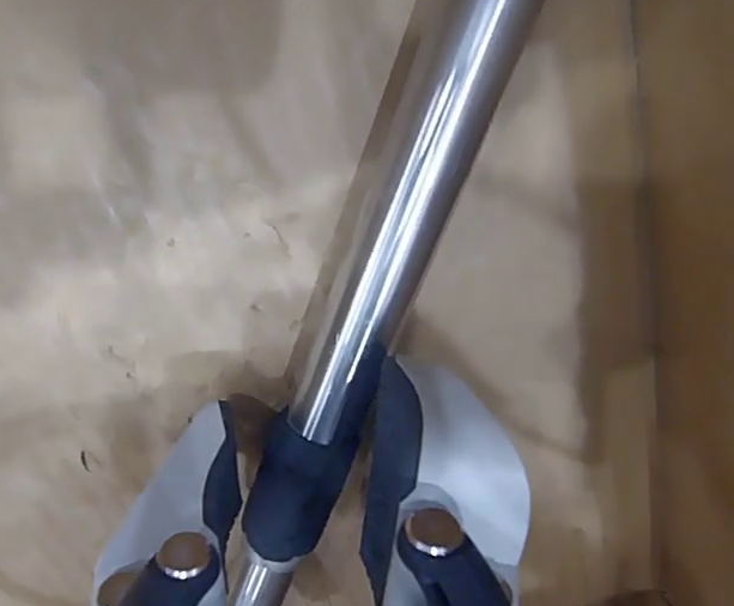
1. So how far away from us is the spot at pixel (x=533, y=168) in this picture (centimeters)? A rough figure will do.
12 centimetres
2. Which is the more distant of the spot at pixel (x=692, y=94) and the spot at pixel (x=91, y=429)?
the spot at pixel (x=91, y=429)
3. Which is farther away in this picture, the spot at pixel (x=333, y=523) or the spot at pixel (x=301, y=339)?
the spot at pixel (x=333, y=523)
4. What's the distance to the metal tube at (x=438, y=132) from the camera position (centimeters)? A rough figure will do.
10 centimetres
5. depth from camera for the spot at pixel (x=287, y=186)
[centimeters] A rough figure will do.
11 centimetres
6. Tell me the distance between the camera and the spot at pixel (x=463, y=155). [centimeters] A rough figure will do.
11 centimetres
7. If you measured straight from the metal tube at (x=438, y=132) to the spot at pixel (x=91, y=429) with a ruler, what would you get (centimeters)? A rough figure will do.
10 centimetres
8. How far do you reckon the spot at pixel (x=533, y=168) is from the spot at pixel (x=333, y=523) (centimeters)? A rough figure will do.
10 centimetres
